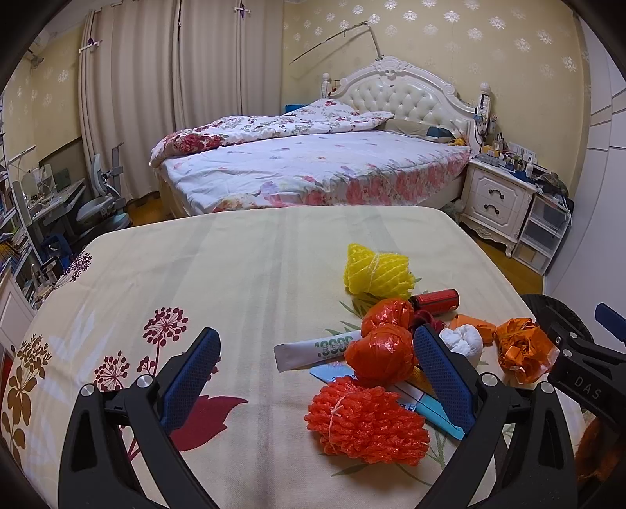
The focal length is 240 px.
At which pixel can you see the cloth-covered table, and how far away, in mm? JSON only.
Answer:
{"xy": [234, 266], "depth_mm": 292}

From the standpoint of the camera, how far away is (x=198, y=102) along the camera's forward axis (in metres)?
1.955

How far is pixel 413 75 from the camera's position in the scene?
4.993 feet

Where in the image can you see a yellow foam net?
[375, 274]

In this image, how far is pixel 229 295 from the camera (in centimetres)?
25.4

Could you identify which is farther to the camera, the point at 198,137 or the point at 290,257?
the point at 198,137

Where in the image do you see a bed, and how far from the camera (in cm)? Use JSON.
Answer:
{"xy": [313, 165], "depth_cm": 69.5}

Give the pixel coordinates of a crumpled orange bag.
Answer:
(521, 348)

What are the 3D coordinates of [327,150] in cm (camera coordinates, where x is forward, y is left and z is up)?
(89.8, -4.5, 45.6)

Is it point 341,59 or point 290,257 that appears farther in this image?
point 341,59

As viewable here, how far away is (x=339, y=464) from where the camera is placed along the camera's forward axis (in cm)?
12.1

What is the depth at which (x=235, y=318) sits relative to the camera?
0.750 ft

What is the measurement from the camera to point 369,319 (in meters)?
0.179

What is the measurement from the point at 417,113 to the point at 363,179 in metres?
1.645

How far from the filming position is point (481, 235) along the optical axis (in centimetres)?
145.6

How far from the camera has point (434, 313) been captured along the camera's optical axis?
216 mm

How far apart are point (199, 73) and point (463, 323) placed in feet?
9.776

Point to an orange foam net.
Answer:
(363, 422)

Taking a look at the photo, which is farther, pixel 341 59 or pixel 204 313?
pixel 341 59

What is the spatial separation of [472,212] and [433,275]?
61.83 inches

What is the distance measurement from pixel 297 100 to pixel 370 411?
351.1 cm

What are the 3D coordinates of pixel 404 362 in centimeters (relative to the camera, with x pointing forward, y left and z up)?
(13.4, -5.5, -6.2)

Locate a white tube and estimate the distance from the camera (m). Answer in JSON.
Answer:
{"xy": [316, 350], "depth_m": 0.192}
